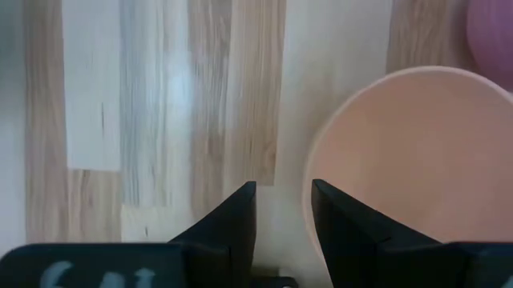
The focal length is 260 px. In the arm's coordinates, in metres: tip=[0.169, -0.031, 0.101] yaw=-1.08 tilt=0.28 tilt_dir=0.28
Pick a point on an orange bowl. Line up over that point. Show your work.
Orange bowl: pixel (412, 148)
Going straight down, the gripper lands at: (263, 158)
Offset right in the picture ≈ 0.130 m
Offset up in the picture ≈ 0.008 m
Picture right, in the arm's axes = (cos(yaw), sin(yaw)) = (cos(-1.08), sin(-1.08)) = (0.471, -0.882)
Picture up, in the arm's axes = (-sin(yaw), cos(yaw)) = (0.882, 0.471)
Move = offset right × picture right + offset up × picture up = 0.130 × (0.471, -0.882) + 0.008 × (0.882, 0.471) = (0.068, -0.111) m
Goal = tip + move = (0.169, -0.031) + (0.068, -0.111) = (0.237, -0.142) m
Length of the move = √(0.068² + (-0.111)²) = 0.130 m
Lined up to begin with (within 0.02 m)? 0.130 ≥ 0.02, so no
